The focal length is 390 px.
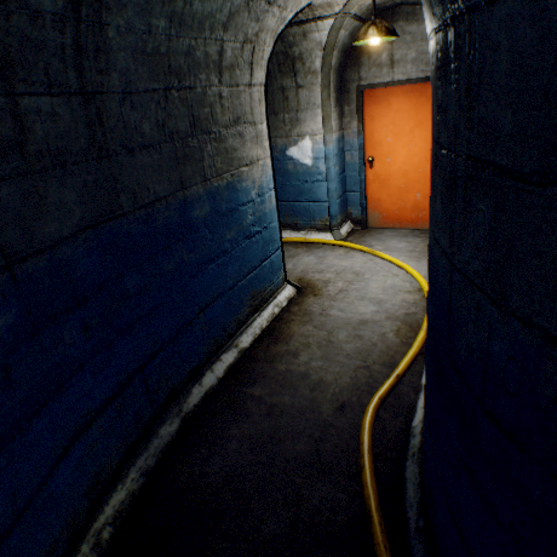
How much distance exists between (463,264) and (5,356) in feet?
5.88

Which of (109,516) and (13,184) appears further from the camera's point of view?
(109,516)

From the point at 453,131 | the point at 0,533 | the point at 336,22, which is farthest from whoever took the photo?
the point at 336,22

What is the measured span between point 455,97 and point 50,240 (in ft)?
5.92

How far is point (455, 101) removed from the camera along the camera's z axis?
1019 mm

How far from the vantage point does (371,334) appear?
3656 mm

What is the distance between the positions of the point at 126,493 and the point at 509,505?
6.84ft

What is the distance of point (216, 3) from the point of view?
250cm

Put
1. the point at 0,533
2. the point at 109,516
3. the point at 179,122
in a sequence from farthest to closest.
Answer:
1. the point at 179,122
2. the point at 109,516
3. the point at 0,533

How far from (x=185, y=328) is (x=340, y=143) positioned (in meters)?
4.03

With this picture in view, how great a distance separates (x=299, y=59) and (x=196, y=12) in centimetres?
288

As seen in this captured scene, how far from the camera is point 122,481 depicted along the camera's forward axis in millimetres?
2405

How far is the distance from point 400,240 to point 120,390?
4.48m

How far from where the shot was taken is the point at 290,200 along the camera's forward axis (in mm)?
6029

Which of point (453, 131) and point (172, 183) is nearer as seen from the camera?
point (453, 131)

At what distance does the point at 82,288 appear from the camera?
2057 millimetres

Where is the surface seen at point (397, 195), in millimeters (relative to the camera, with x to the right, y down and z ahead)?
(1841, -1300, 5881)

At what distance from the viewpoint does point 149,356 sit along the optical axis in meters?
2.62

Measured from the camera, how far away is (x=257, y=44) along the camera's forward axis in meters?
3.21

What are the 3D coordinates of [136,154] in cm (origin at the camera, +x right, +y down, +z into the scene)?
(-87, -77, 233)

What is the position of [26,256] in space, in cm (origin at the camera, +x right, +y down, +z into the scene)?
(-113, -11, 174)

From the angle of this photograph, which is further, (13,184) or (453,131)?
(13,184)

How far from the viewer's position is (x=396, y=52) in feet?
16.4
